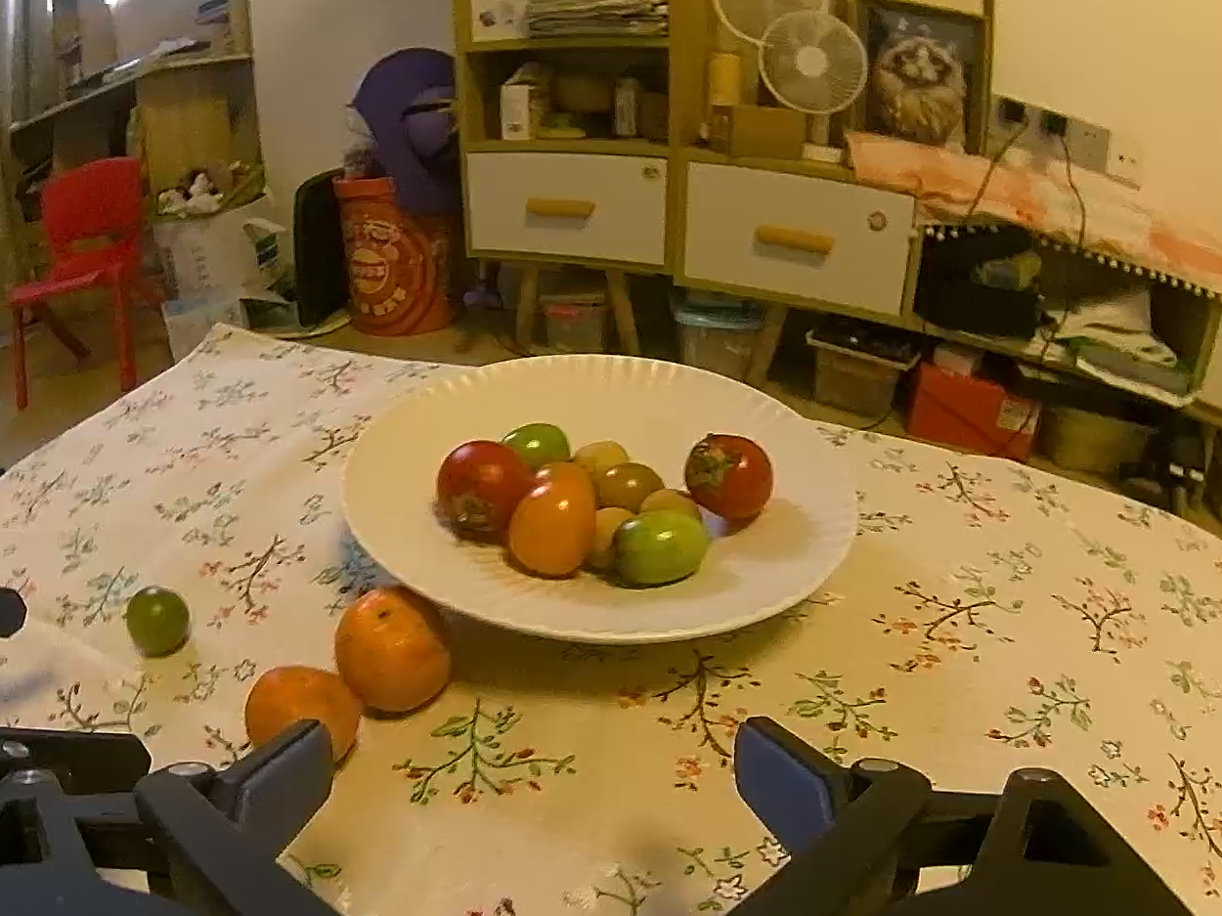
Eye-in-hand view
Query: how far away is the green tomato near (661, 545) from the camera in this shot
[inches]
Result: 10.4 in
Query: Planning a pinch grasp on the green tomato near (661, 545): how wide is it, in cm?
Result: 3.5 cm
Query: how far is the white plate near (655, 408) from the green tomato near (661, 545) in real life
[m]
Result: 0.121 m
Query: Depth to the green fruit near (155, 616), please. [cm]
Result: 26.4 cm
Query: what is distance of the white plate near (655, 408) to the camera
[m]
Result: 0.360 m
